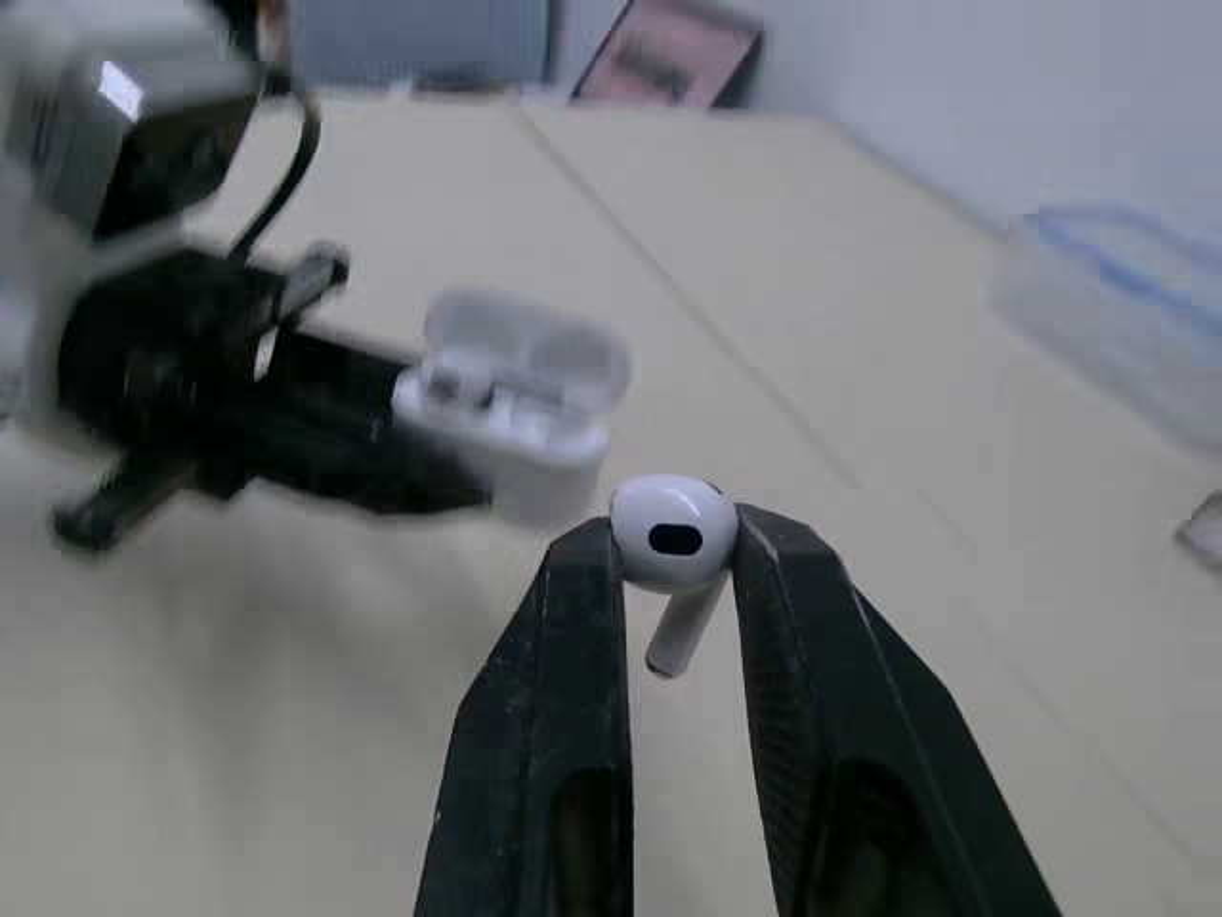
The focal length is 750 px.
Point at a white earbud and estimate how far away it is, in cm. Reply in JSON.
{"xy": [673, 524], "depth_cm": 9.4}
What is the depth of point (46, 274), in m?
0.161
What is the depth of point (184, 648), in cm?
23.7
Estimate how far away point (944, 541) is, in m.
0.357
